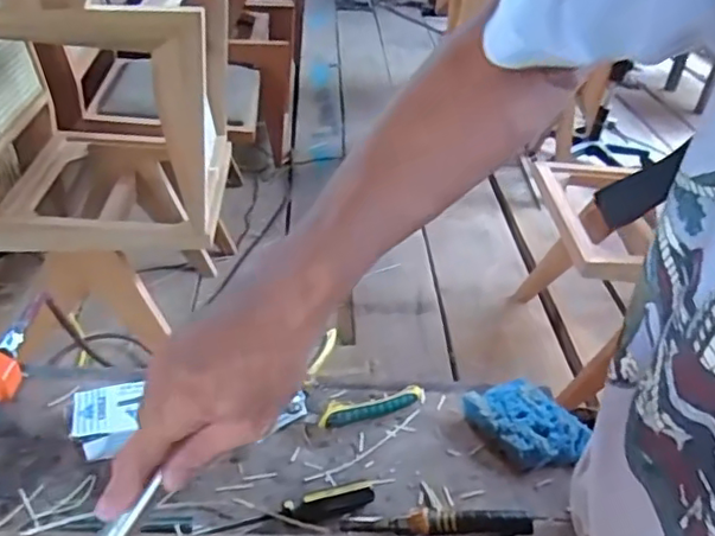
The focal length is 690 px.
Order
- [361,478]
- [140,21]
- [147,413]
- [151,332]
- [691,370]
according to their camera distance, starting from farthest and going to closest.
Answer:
[151,332]
[140,21]
[361,478]
[147,413]
[691,370]

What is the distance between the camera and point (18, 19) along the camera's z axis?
115.1 centimetres

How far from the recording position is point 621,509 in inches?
14.40

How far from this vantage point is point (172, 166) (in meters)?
1.910

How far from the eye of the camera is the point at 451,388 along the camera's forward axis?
0.792 metres

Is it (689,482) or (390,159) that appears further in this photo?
(390,159)

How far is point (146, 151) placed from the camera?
1836 millimetres

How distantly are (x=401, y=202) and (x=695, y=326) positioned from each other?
0.185 meters

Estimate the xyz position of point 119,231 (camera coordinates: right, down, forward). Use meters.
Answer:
(-0.513, -0.078, 1.486)

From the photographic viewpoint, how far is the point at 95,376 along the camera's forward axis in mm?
745

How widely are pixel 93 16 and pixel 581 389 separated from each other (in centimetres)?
136.0

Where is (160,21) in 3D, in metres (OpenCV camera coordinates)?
(-0.359, -0.449, 1.259)

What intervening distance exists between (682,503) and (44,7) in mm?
1214

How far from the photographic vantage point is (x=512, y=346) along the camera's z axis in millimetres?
2012

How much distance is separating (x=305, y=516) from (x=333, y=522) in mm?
27

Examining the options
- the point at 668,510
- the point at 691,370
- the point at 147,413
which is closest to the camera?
the point at 691,370

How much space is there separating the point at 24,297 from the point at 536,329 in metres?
1.435

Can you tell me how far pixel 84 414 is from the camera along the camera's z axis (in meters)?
0.665

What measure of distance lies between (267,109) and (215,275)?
1.005 metres

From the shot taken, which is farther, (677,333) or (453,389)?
(453,389)

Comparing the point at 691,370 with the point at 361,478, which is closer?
the point at 691,370

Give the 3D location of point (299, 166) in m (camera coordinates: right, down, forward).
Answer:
(-0.234, -0.409, 2.785)

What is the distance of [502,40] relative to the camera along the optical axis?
36.5 cm
